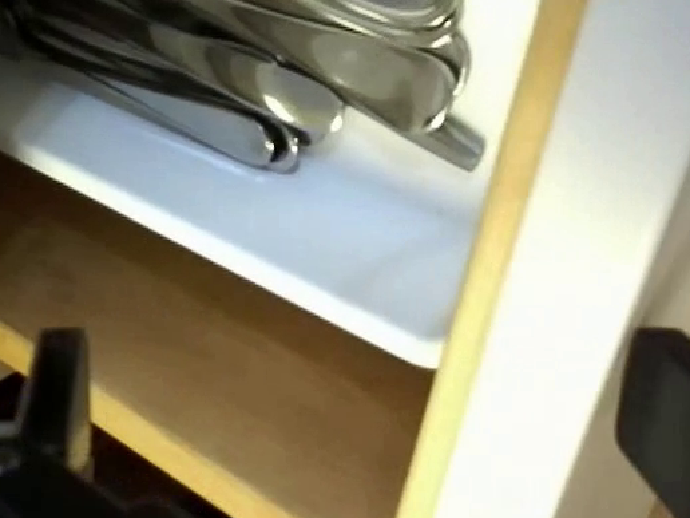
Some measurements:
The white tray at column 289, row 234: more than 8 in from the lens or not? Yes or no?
yes
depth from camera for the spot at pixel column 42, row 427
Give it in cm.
roughly 12.1 cm
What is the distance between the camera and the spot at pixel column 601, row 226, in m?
roughly 0.175 m
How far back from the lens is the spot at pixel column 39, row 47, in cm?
roughly 35.9 cm
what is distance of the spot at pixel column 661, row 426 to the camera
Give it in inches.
roughly 6.2 in
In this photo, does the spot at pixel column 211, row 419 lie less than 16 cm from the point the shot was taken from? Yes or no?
no
